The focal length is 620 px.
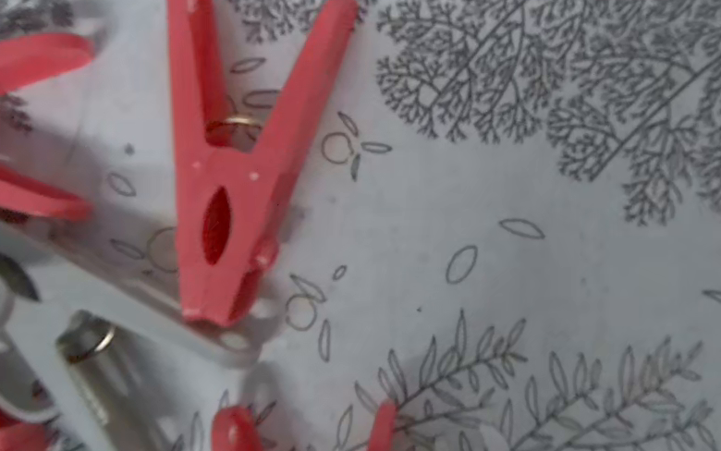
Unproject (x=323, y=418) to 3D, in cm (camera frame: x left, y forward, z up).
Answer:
(0.6, 11.6, -3.2)

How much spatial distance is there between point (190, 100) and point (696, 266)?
0.293 feet

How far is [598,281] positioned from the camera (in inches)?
4.16

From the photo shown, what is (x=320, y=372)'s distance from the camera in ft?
0.378

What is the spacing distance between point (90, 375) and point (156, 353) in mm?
11

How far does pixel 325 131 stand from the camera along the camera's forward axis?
11.3cm

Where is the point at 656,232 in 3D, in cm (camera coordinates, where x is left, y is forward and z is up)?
(-5.2, 10.3, -0.1)

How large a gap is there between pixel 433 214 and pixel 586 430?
4.4 cm

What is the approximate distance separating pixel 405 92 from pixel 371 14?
0.048 ft

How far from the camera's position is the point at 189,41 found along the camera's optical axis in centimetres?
10.5

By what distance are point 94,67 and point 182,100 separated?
0.089 feet

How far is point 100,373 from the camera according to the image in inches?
4.58

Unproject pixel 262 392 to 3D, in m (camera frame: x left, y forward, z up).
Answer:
(0.017, 0.117, -0.028)

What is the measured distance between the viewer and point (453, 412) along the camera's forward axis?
11.1cm

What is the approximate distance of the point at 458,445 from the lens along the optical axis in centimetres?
11.1

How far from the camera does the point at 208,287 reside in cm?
10.6

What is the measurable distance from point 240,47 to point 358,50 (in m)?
0.022

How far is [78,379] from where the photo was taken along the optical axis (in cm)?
11.2
